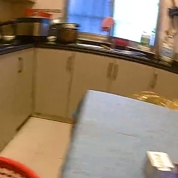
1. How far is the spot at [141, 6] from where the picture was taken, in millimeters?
2157 millimeters.
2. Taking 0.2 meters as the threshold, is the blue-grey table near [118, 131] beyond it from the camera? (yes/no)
Yes.
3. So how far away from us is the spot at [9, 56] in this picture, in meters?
1.231 meters.
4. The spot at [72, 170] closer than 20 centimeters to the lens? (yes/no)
No.
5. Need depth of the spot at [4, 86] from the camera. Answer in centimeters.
122.3 centimeters.
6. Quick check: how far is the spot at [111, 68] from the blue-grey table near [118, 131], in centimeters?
132.5 centimeters.
